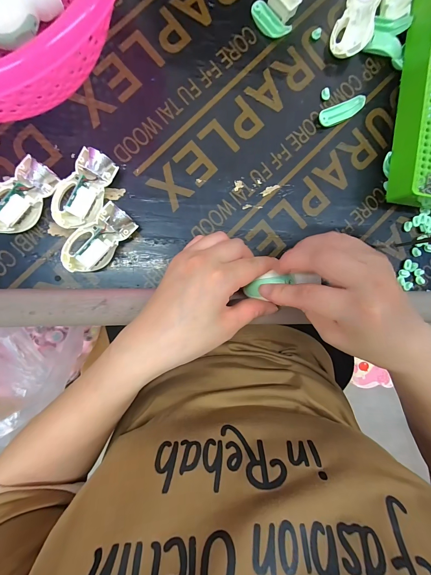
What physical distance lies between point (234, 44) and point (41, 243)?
0.827ft

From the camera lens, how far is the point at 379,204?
0.261 metres

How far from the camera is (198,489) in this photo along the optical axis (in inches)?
6.69

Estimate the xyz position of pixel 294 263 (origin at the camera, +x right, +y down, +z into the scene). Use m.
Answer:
(0.059, -0.018, 0.189)

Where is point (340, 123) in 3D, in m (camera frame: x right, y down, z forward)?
(0.122, -0.160, 0.249)

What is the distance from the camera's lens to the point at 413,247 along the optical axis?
0.267m

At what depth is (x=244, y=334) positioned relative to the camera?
0.295 metres

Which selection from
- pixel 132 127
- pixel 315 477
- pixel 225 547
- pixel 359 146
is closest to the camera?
pixel 225 547

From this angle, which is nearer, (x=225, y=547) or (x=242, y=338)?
(x=225, y=547)

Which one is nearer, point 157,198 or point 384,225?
point 157,198

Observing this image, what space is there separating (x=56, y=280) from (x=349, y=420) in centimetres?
33.5

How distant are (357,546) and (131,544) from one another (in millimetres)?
131

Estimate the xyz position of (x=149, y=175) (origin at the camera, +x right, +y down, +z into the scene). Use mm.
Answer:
(-60, -102, 233)

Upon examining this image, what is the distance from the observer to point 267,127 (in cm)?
24.3

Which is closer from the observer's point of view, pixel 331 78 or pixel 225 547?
pixel 225 547

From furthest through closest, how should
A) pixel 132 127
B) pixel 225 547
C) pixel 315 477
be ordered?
1. pixel 132 127
2. pixel 315 477
3. pixel 225 547

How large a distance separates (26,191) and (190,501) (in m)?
0.260

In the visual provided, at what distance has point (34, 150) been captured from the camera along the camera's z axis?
21.9 cm

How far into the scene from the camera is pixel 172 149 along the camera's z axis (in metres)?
0.234

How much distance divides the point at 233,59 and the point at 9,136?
0.691ft

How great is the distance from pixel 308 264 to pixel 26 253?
23.6 cm

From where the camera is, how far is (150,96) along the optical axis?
0.229 metres

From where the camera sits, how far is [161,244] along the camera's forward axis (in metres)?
0.237
